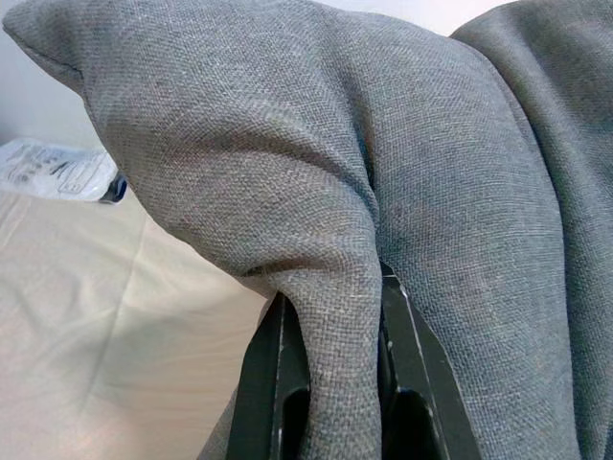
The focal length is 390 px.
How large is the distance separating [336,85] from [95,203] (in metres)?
0.73

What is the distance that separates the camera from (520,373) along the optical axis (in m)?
0.09

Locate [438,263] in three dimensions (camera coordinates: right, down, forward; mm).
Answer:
(32, 8, 96)

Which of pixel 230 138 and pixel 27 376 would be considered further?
pixel 27 376

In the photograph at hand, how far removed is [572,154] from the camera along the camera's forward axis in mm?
119

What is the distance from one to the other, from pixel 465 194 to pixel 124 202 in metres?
0.71

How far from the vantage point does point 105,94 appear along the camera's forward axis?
9.7 centimetres

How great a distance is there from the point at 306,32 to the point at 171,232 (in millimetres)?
62

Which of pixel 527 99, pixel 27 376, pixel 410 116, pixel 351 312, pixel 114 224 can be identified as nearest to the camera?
pixel 351 312

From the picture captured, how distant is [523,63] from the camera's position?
0.436ft

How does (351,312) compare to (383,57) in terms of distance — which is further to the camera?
(383,57)

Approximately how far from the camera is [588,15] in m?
0.13

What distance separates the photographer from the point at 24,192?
0.72 metres

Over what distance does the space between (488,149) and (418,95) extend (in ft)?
0.08

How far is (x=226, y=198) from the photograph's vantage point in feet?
0.27

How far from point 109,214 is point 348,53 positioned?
68.2 centimetres

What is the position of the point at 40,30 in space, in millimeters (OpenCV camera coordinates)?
(-81, -60, 118)

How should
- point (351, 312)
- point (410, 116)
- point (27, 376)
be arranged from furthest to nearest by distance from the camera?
1. point (27, 376)
2. point (410, 116)
3. point (351, 312)

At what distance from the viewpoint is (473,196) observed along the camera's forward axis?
0.328ft

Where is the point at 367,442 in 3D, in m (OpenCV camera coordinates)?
(0.009, 0.034, 0.062)

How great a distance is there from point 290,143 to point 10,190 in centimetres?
84.4

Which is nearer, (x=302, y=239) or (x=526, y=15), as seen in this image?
(x=302, y=239)

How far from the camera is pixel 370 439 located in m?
0.06
